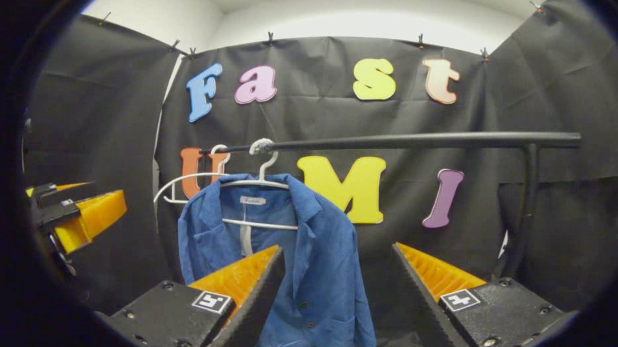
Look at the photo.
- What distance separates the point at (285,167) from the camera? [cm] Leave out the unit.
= 84.5
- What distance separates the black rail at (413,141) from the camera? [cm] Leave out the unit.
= 20.0
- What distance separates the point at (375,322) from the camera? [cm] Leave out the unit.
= 75.6
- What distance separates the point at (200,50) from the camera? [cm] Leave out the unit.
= 117.8
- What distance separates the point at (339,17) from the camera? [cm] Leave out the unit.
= 118.0
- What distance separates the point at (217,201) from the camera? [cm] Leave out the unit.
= 38.9
